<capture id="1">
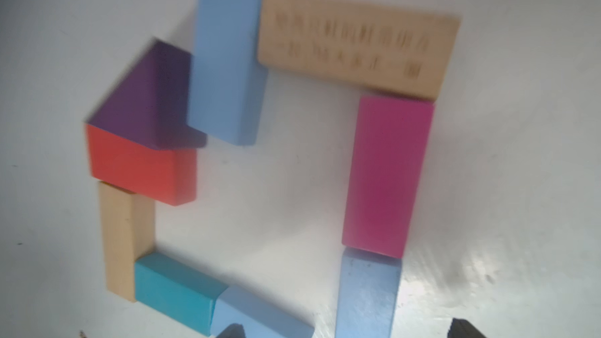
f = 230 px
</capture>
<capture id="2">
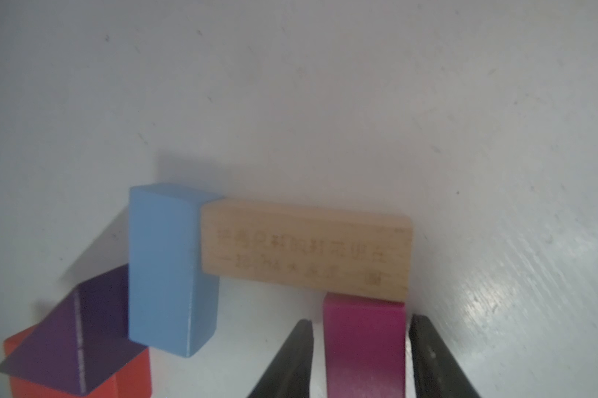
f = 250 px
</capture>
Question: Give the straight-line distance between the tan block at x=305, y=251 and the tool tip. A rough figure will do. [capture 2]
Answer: Around 4 centimetres.

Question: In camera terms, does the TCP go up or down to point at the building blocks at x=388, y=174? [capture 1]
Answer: Up.

